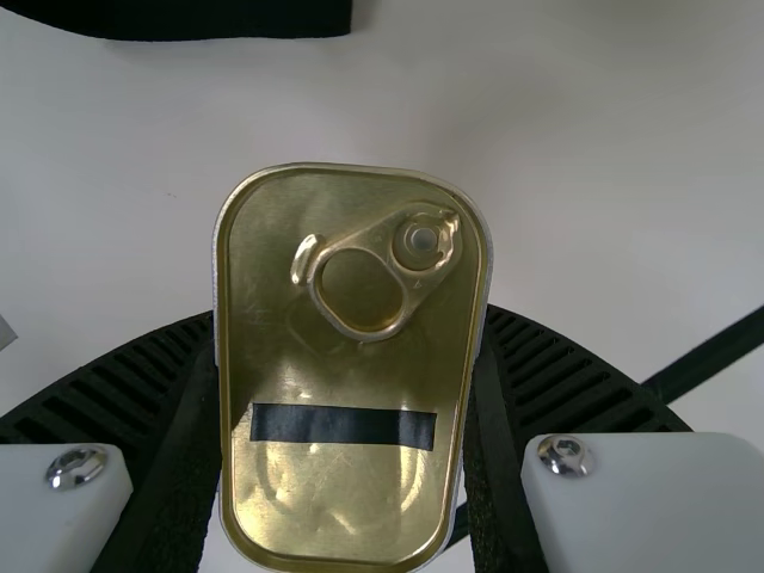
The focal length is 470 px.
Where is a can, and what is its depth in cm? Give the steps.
Position in the image: (353, 269)
Edges: (218, 366), (470, 369)
Size in the image = sqrt((470 - 218)^2 + (369 - 366)^2) = 252 px
Physical size: about 5.1 cm
Depth = focal length * physical size / size in the image = 470 * 5.1 / 252 = 9.5 cm
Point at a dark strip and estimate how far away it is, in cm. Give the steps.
Position in the image: (277, 423)
Edges: (252, 421), (433, 431)
Size in the image = sqrt((433 - 252)^2 + (431 - 421)^2) = 181 px
Physical size: about 3.8 cm
Depth = focal length * physical size / size in the image = 470 * 3.8 / 181 = 9.9 cm
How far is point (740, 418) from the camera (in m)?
0.255
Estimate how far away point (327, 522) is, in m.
0.099
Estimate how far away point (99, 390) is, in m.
0.081
